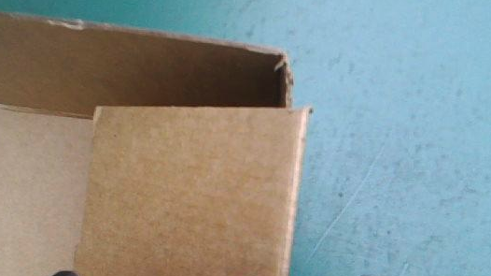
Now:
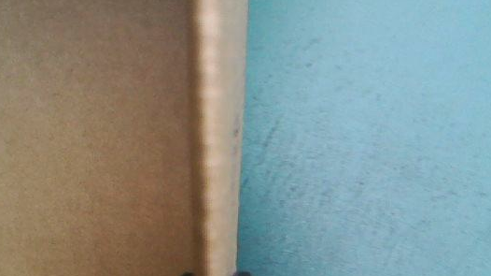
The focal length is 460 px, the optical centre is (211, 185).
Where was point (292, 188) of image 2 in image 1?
hidden
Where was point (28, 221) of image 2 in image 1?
out of view
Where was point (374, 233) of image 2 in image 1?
[368, 264]
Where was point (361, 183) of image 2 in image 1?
[340, 196]
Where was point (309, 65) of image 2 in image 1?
[245, 38]
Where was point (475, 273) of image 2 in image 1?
out of view
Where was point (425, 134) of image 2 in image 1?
[419, 113]
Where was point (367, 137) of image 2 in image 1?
[339, 128]
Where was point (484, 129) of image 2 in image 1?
out of view
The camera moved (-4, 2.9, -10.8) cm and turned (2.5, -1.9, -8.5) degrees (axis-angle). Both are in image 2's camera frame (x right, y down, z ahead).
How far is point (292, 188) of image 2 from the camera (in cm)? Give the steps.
Match in image 1: hidden, so can't triangulate
Depth by eye ≈ 36.1 cm
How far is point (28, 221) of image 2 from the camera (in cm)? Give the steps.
Match in image 1: out of view, so can't triangulate
Depth by eye ≈ 17.2 cm
